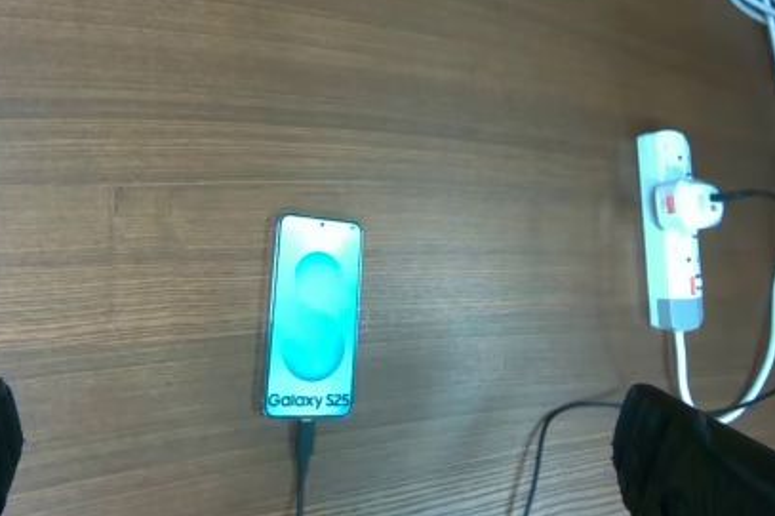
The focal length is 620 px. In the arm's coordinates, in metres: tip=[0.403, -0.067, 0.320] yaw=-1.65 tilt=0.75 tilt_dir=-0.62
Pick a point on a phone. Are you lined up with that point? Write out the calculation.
Phone: at (318, 244)
Spot straight below the gripper: (96, 324)
Offset right in the image ≈ 0.153 m
Offset up in the image ≈ 0.058 m
Image right, in the arm's axes = (cos(yaw), sin(yaw)) = (cos(-1.65), sin(-1.65)) = (-0.079, -0.997)
Image up, in the arm's axes = (-sin(yaw), cos(yaw)) = (0.997, -0.079)
Move = offset right · image right + offset up · image up = 0.153 · (-0.079, -0.997) + 0.058 · (0.997, -0.079) = (0.046, -0.157) m
Target = tip + move = (0.403, -0.067) + (0.046, -0.157) = (0.449, -0.224) m
Distance to move = √(0.046² + (-0.157)²) = 0.164 m
Lined up (within 0.02 m)? 0.164 ≥ 0.02, so no
